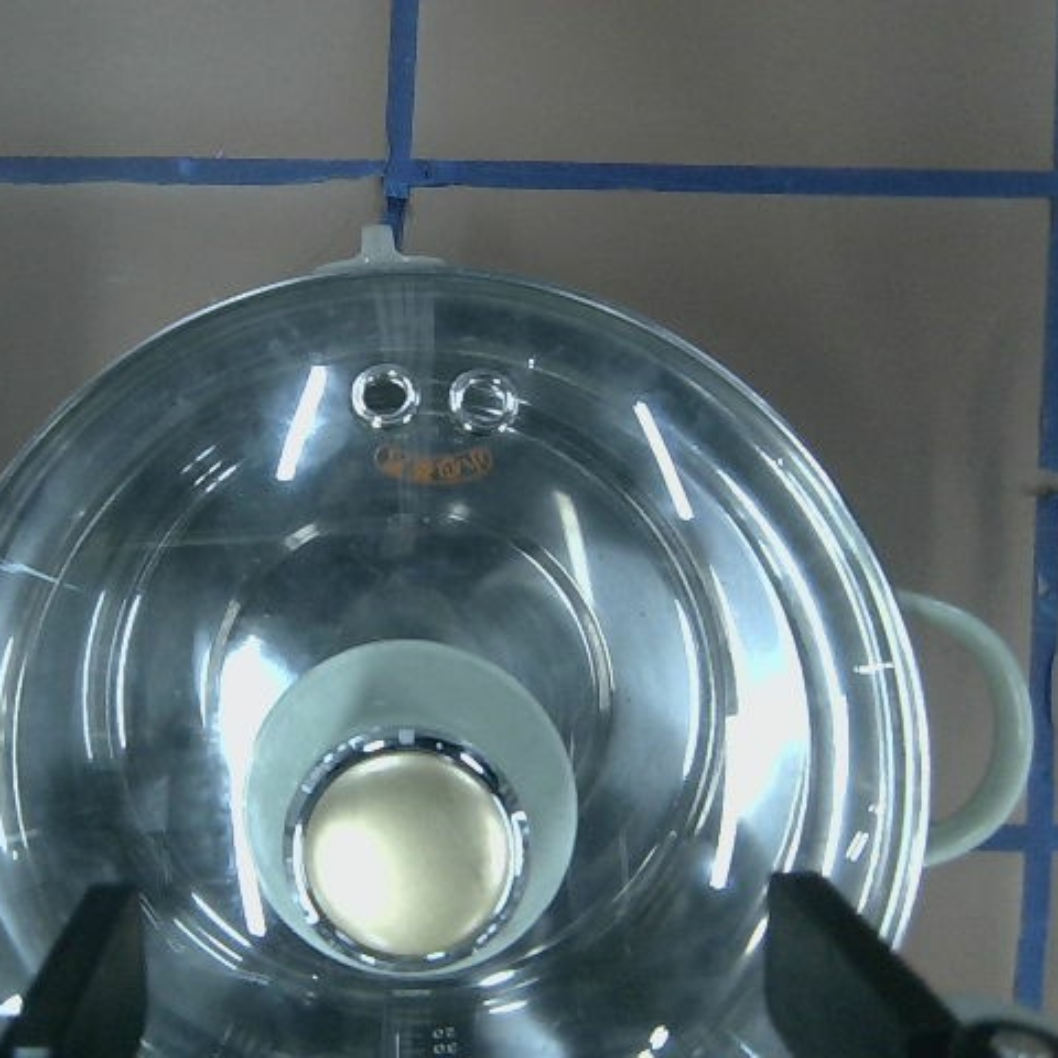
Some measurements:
Query: check: width of the cream-gold lid knob @ x=408, y=856 < 2 cm? Answer yes or no.
Result: No
Query: How far into the scene is the cream-gold lid knob @ x=408, y=856, counting from the camera (centimeters)?
Result: 18.3 cm
